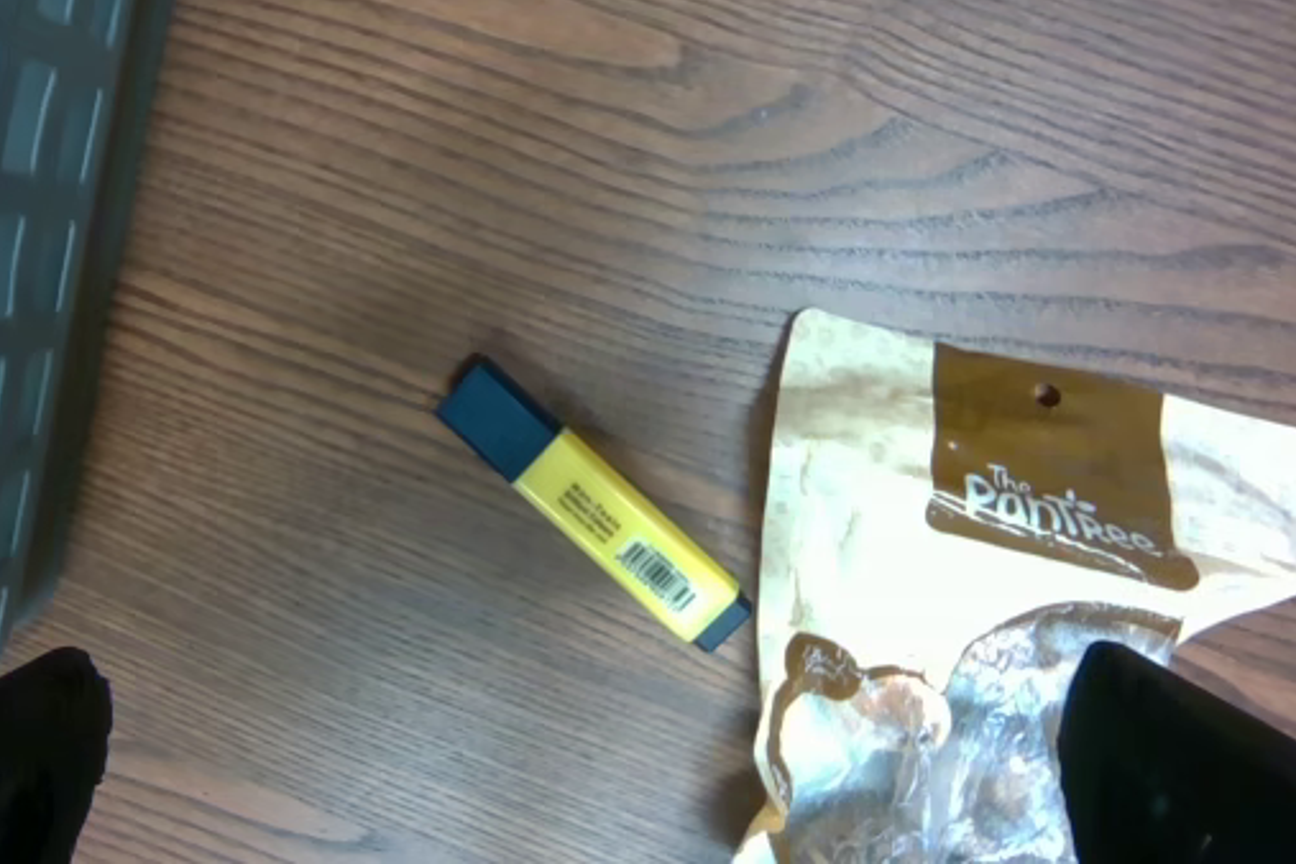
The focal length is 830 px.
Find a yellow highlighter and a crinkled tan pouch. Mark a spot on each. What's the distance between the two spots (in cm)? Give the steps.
Yellow highlighter: pixel (507, 428), depth ≈ 25.2 cm
Crinkled tan pouch: pixel (1031, 509), depth ≈ 22.5 cm
Offset across the image ≈ 14.6 cm
Depth offset = 25.2 − 22.5 = 2.7 cm
Straight-line distance = √(offset across the image² + depth offset²) = √(14.6² + 2.7²) = 14.8 cm
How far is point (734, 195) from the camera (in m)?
0.25
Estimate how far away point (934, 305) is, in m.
0.25
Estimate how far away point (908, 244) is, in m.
0.25
